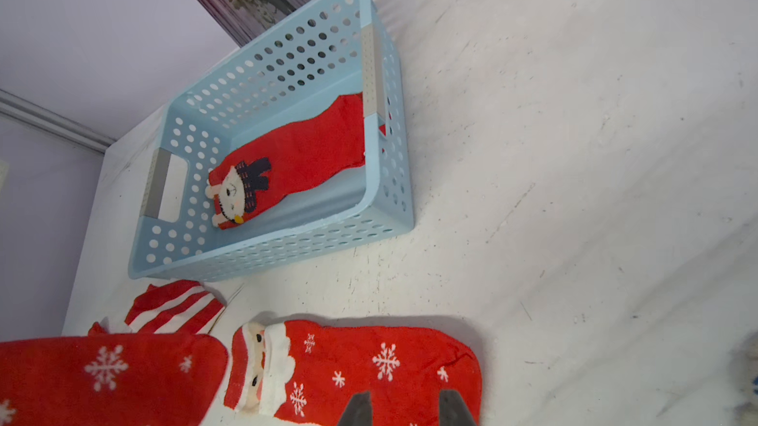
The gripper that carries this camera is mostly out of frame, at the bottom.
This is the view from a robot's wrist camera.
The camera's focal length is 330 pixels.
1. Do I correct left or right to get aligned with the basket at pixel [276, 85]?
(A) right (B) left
B
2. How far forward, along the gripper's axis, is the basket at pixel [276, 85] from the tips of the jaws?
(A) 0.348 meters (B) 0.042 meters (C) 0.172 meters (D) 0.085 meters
A
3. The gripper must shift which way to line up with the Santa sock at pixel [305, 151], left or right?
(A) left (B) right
A
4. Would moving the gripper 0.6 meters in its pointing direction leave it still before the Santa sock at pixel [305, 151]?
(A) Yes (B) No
B
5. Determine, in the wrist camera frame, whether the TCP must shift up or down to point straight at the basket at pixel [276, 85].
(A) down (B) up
B
